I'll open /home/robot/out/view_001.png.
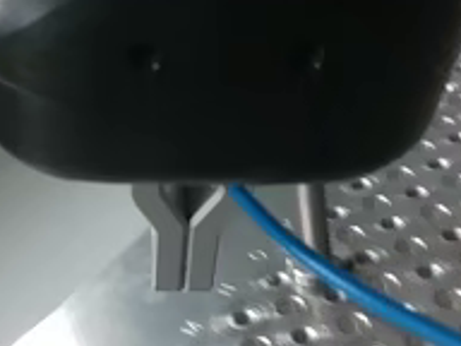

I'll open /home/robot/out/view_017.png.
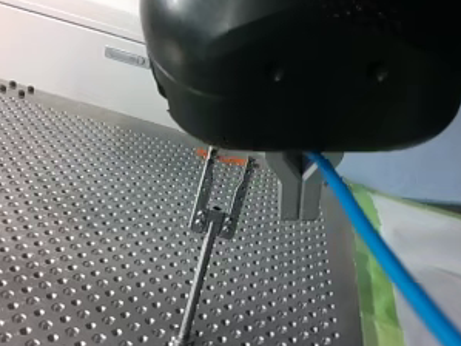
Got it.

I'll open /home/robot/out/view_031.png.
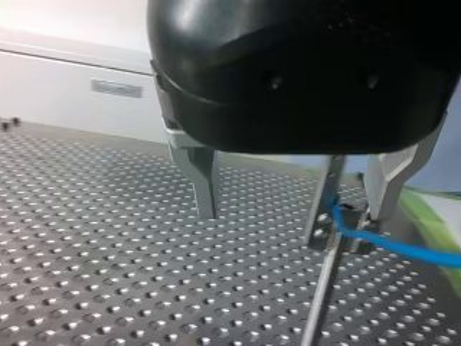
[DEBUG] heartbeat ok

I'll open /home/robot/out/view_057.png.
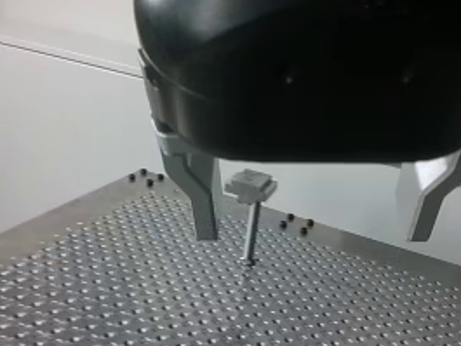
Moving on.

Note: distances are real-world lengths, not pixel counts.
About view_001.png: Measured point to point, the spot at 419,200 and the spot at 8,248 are 1.40 m apart.
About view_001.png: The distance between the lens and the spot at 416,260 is 0.23 m.
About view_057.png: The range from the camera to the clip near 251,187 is 0.53 m.
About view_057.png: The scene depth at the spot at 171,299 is 0.52 m.
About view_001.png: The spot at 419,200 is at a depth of 0.26 m.
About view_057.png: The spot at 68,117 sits 1.49 m from the camera.
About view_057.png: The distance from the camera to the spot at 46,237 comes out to 0.61 m.
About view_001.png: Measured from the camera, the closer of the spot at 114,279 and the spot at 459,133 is the spot at 114,279.
